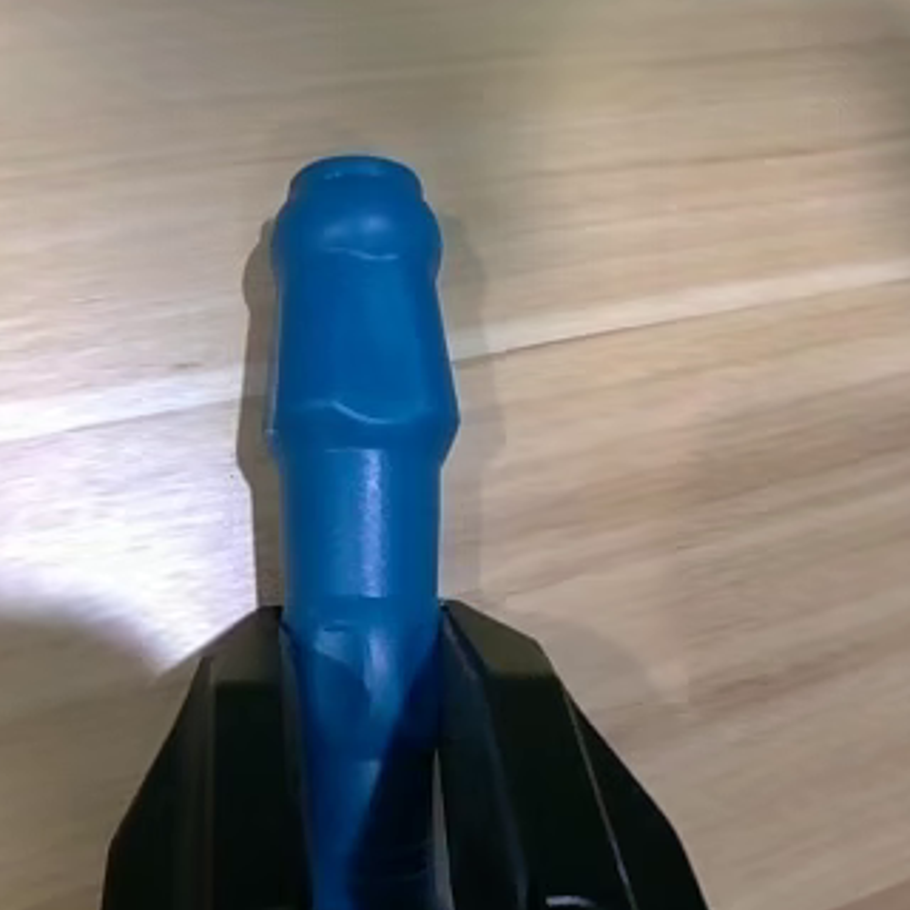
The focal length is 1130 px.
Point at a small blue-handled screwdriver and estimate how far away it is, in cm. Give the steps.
Pixel: (365, 470)
Edge pixels: (285, 577), (436, 577)
Apparent size = 436 - 285 = 151 px
Physical size ≈ 1.6 cm
Distance from the camera = focal length × physical size / apparent size = 1130 × 1.6 / 151 = 12.0 cm
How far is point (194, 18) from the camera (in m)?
0.142
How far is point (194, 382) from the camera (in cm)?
14.2
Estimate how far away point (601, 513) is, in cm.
15.7
